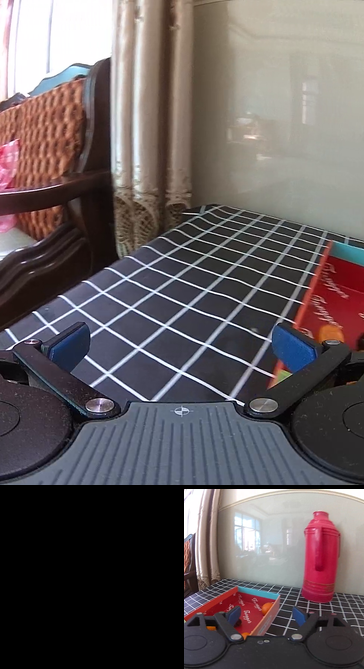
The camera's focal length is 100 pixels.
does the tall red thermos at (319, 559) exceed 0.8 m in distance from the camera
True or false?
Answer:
False.
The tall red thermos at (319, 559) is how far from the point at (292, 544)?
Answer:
0.225 m.
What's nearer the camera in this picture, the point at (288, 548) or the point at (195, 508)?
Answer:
The point at (288, 548).
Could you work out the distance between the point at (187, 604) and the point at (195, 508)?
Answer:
1.305 m.
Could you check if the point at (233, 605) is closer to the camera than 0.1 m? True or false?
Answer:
False.
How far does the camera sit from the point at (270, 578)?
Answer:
0.577 m.
